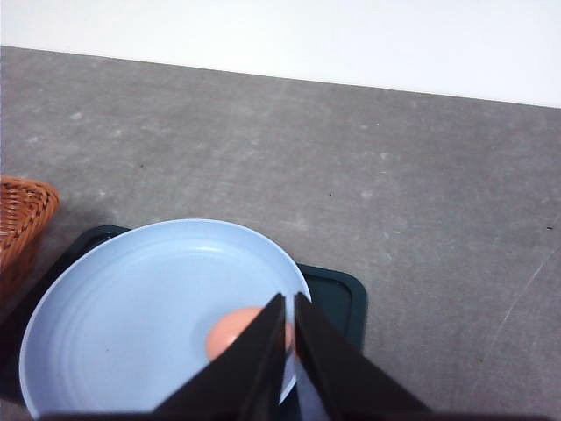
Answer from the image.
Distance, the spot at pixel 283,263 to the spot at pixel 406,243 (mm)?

Approximately 134 mm

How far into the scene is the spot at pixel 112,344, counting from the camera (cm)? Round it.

Approximately 29 cm

